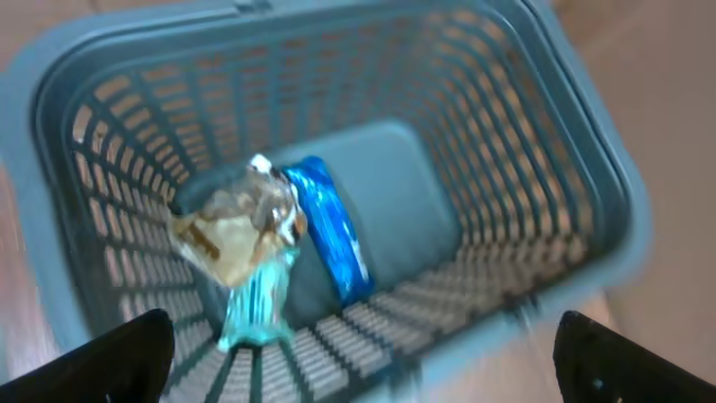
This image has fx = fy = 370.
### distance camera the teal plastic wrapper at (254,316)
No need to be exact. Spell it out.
four hundred thirteen millimetres

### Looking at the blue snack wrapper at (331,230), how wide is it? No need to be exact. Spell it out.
fifty-five millimetres

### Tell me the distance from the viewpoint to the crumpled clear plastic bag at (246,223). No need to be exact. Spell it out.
three hundred ninety-one millimetres

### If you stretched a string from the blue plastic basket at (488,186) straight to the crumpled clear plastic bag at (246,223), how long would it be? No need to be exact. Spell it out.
two hundred ninety-five millimetres

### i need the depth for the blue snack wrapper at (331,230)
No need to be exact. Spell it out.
four hundred sixty-four millimetres

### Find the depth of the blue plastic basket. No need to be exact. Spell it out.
four hundred fifty-nine millimetres

